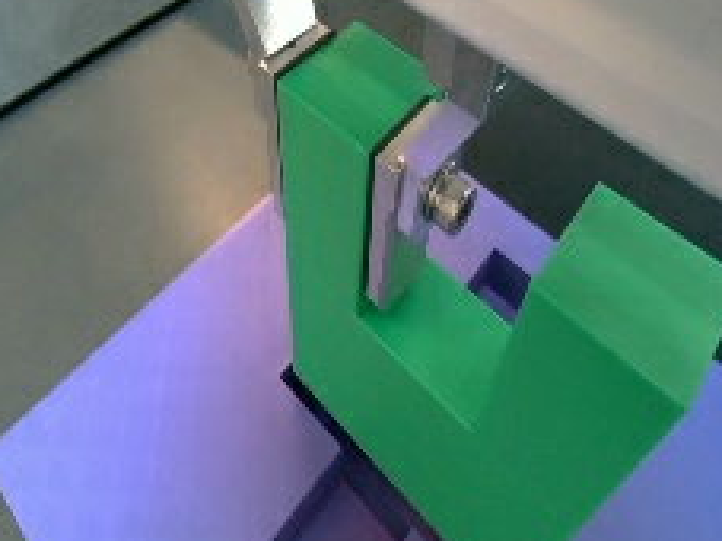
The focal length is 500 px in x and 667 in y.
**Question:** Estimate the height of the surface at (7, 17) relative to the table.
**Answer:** It's 3.3 cm up.

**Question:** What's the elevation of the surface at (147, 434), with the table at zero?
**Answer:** It's 5.2 cm up.

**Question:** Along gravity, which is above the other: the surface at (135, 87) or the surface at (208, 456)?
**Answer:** It's the surface at (208, 456).

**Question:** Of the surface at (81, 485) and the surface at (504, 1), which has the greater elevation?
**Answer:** The surface at (504, 1) is higher.

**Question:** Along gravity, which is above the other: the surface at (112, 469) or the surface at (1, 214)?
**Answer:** It's the surface at (112, 469).

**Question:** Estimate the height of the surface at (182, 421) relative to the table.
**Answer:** It's 5.2 cm up.

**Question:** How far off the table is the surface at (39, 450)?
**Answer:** It's 5.3 cm up.

